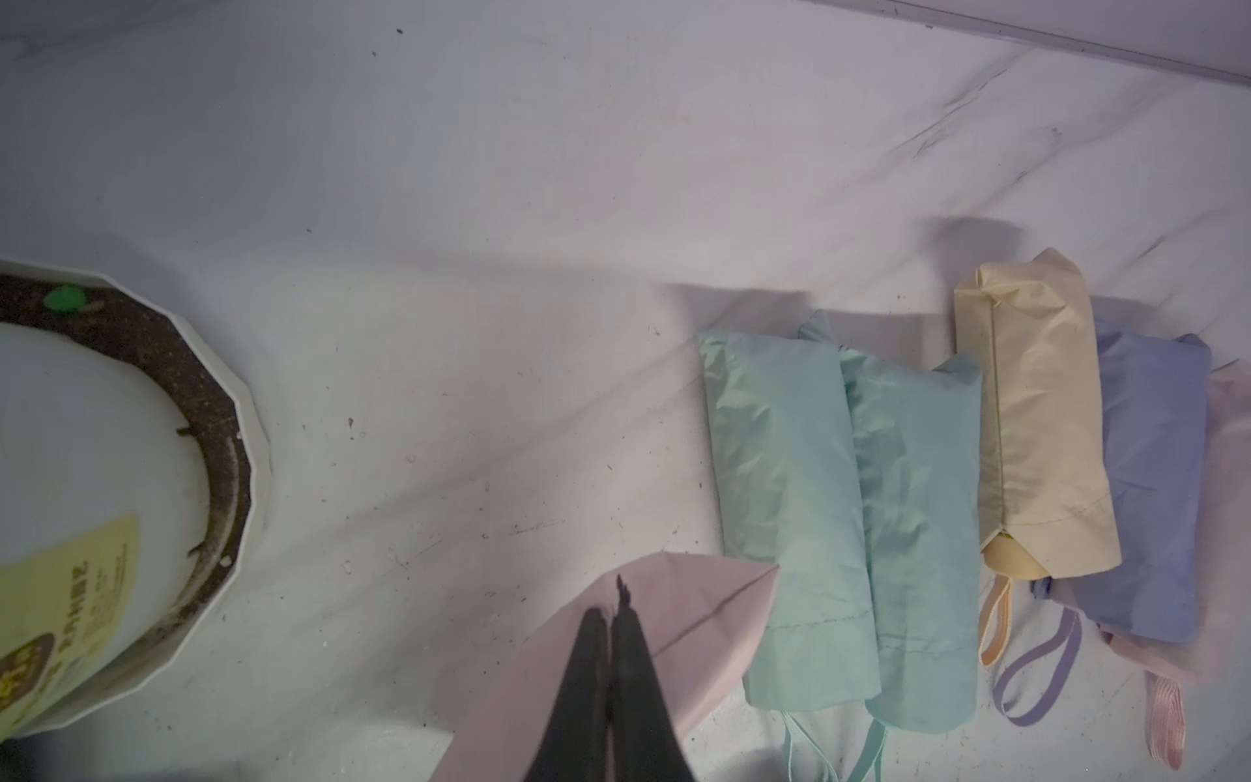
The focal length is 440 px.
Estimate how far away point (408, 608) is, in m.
0.204
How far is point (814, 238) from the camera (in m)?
0.249
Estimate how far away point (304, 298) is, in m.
0.197
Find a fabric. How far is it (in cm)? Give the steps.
Location: (779, 419)
Opposite edges: (723, 526), (861, 508)
Span in the image = √((861 − 723)² + (526 − 508)²) = 139 px
Actual span ≈ 6.5 cm
Distance from the camera = focal length × actual span / span in the image = 440 × 6.5 / 139 = 20.6 cm
